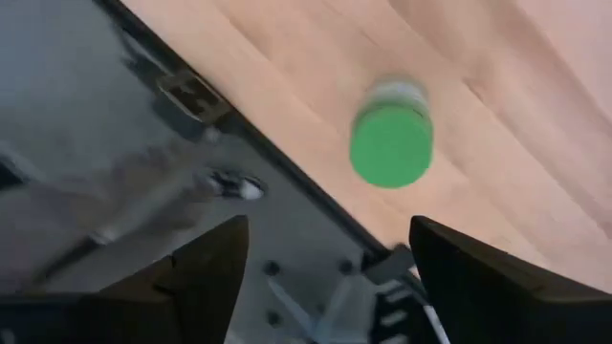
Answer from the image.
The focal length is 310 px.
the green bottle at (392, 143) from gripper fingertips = 7.2 cm
